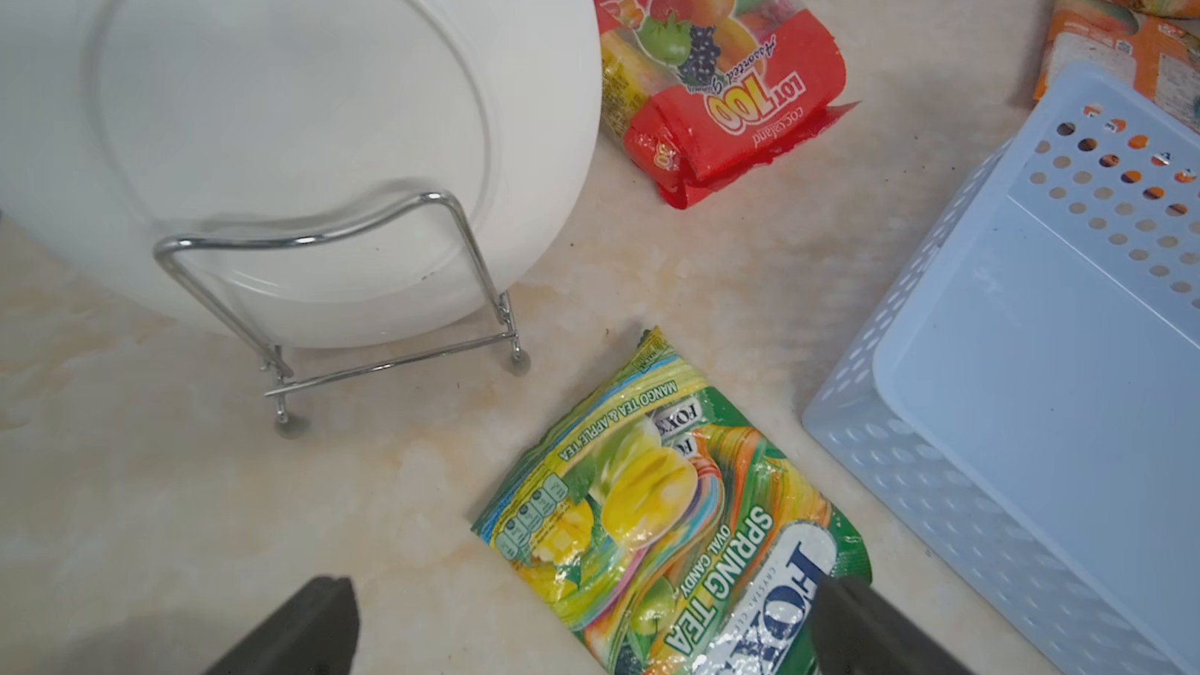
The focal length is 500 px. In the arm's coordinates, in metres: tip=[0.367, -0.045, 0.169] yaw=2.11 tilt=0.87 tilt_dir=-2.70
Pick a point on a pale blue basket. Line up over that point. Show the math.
Pale blue basket: at (1039, 403)
Spot straight below the gripper: (532, 552)
Gap right in the image ≈ 0.292 m
Gap up in the image ≈ 0.073 m
Image right, in the arm's axes = (cos(yaw), sin(yaw)) = (cos(2.11), sin(2.11)) = (-0.513, 0.858)
Image up, in the arm's axes = (-sin(yaw), cos(yaw)) = (-0.858, -0.513)
Move = gap right × image right + gap up × image up = 0.292 × (-0.513, 0.858) + 0.073 × (-0.858, -0.513) = (-0.212, 0.213) m
Goal = tip + move = (0.367, -0.045) + (-0.212, 0.213) = (0.155, 0.168) m
Distance to move = √((-0.212)² + 0.213²) = 0.301 m
Lined up already (within 0.02 m)? 0.301 ≥ 0.02, so no
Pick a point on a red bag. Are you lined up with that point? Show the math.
Red bag: at (723, 66)
Spot straight below the gripper: (532, 552)
Gap right in the image ≈ 0.103 m
Gap up in the image ≈ 0.242 m
Image right, in the arm's axes = (cos(yaw), sin(yaw)) = (cos(2.11), sin(2.11)) = (-0.513, 0.858)
Image up, in the arm's axes = (-sin(yaw), cos(yaw)) = (-0.858, -0.513)
Move = gap right × image right + gap up × image up = 0.103 × (-0.513, 0.858) + 0.242 × (-0.858, -0.513) = (-0.260, -0.036) m
Goal = tip + move = (0.367, -0.045) + (-0.260, -0.036) = (0.107, -0.081) m
Distance to move = √((-0.260)² + (-0.036)²) = 0.262 m
Lined up (within 0.02 m)? 0.262 ≥ 0.02, so no
